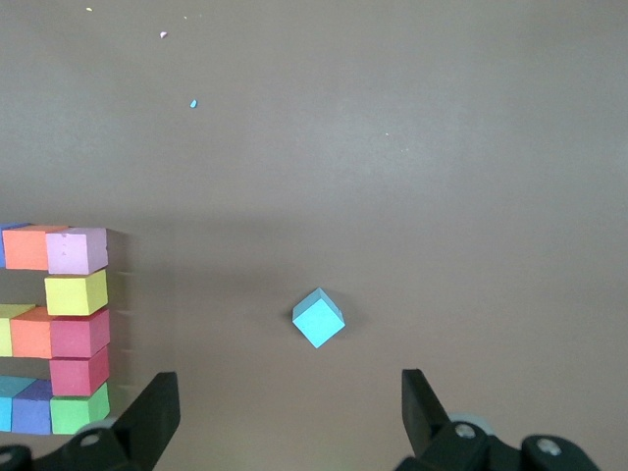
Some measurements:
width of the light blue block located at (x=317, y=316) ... 0.067m.
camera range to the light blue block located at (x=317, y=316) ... 0.583m.
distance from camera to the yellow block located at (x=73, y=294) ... 0.570m.
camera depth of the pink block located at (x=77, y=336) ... 0.582m.
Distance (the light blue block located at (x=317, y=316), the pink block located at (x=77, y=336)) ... 0.373m.
